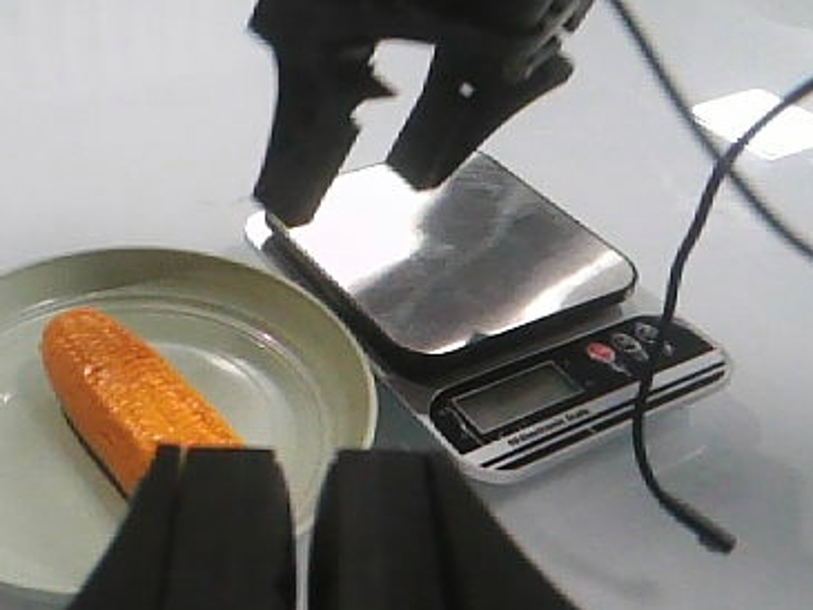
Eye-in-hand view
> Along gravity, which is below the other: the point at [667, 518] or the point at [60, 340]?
The point at [667, 518] is lower.
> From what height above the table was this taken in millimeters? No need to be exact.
It's 324 millimeters up.
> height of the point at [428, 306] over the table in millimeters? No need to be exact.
It's 39 millimeters up.
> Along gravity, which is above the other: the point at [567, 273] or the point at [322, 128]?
The point at [322, 128] is higher.
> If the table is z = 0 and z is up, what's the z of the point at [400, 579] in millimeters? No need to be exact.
It's 249 millimeters up.
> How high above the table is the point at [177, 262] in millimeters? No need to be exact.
It's 27 millimeters up.
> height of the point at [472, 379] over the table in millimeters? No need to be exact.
It's 25 millimeters up.
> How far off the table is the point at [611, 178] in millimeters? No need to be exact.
It's 0 millimeters up.
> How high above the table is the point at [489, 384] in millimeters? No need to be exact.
Its height is 25 millimeters.
